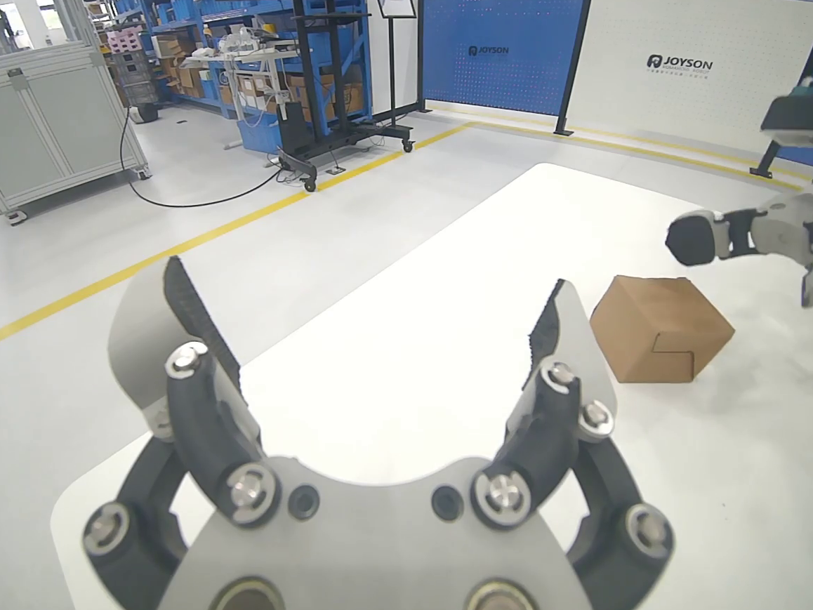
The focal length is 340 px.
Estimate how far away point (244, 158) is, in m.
2.718
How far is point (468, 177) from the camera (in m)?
2.213
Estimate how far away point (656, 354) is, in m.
0.309
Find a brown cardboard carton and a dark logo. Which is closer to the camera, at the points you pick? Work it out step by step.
Brown cardboard carton: pixel (655, 328), depth ≈ 29.3 cm
Dark logo: pixel (474, 50), depth ≈ 303.8 cm
Depths: 29.3 < 303.8
Answer: brown cardboard carton
